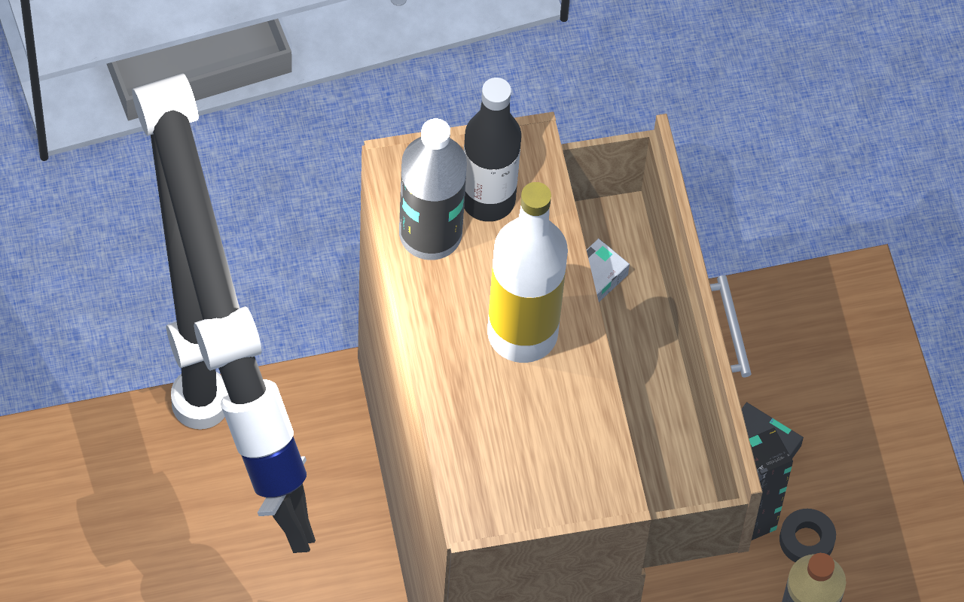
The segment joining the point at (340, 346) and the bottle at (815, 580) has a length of 129 cm.
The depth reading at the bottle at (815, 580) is 460 cm.
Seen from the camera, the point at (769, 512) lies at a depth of 471 cm.
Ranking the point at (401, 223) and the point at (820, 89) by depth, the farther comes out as the point at (820, 89).
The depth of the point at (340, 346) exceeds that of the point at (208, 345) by 153 cm.
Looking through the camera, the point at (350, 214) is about 582 cm away.
